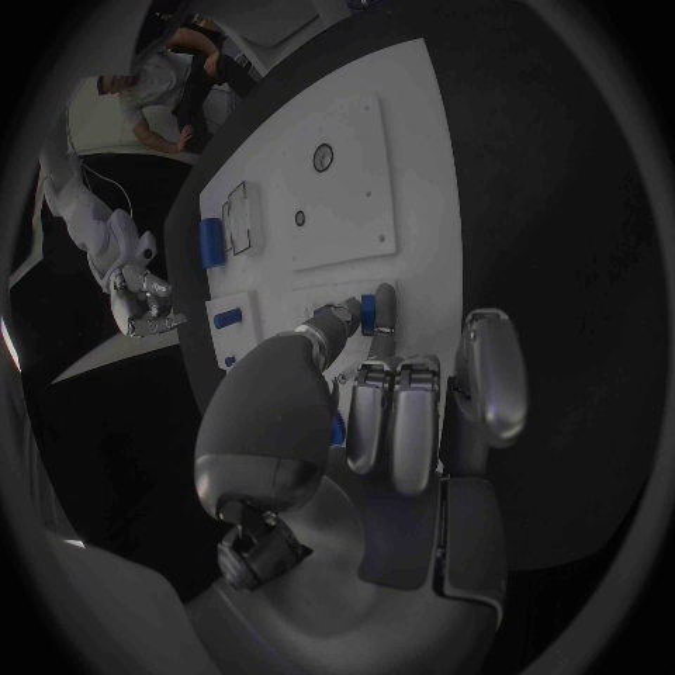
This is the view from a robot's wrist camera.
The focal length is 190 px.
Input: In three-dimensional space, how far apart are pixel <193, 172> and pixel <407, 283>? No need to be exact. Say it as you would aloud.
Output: forty-six centimetres
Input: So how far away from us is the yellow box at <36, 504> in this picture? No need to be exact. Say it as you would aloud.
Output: no yellow box in view
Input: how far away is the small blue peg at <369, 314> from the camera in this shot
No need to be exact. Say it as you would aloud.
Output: thirteen centimetres
